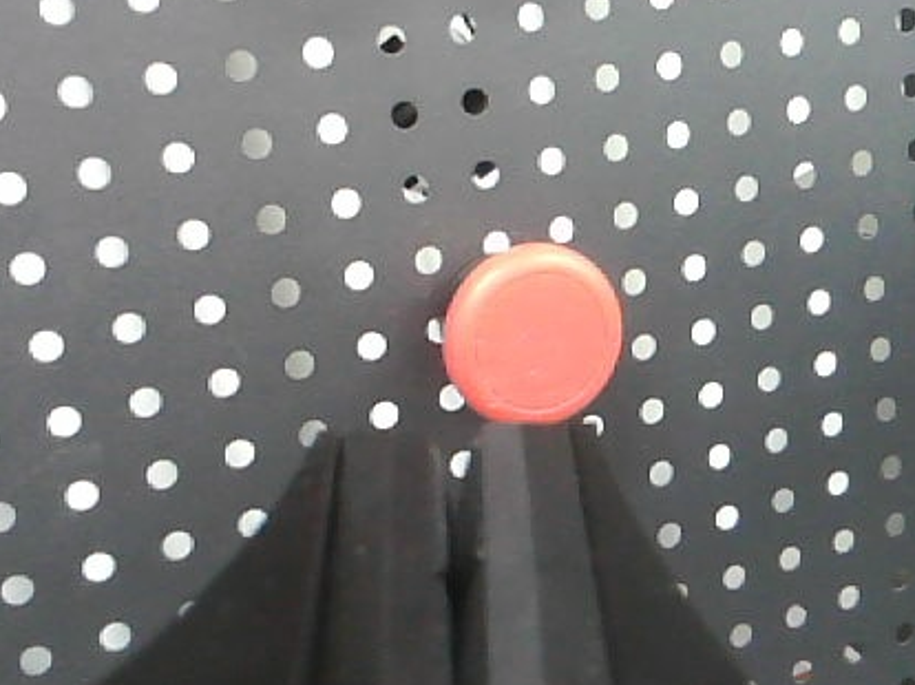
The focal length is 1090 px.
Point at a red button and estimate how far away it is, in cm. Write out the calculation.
Pixel: (533, 332)
Endpoints: (445, 333), (622, 333)
Size in the image = 622 - 445 = 177 px
Real size ≈ 4.0 cm
Depth = focal length · real size / size in the image = 1090 · 4.0 / 177 = 24.6 cm
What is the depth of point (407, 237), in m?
0.24
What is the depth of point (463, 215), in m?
0.24
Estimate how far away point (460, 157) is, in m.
0.24
